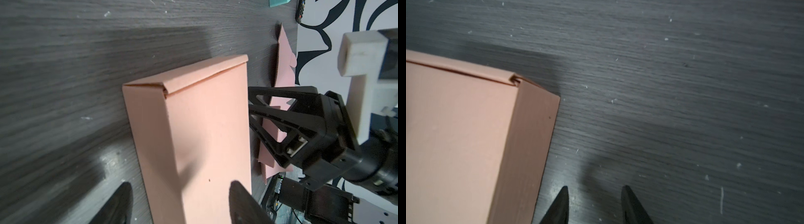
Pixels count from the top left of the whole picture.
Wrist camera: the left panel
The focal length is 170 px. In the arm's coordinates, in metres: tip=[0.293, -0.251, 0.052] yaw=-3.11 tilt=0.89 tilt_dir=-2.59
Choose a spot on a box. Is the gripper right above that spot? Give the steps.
Box: pixel (192, 135)
Spot straight below the gripper: (170, 188)
Gap right in the image ≈ 0.012 m
Gap up in the image ≈ 0.029 m
Image right, in the arm's axes = (cos(yaw), sin(yaw)) = (cos(-3.11), sin(-3.11)) = (-1.000, -0.032)
Image up, in the arm's axes = (-sin(yaw), cos(yaw)) = (0.032, -1.000)
Move = gap right * image right + gap up * image up = 0.012 * (-1.000, -0.032) + 0.029 * (0.032, -1.000) = (-0.011, -0.029) m
New position = tip + move = (0.293, -0.251) + (-0.011, -0.029) = (0.282, -0.280) m
Distance to move = sqrt((-0.011)^2 + (-0.029)^2) = 0.031 m
Lined up (within 0.02 m)? 0.031 >= 0.02, so no
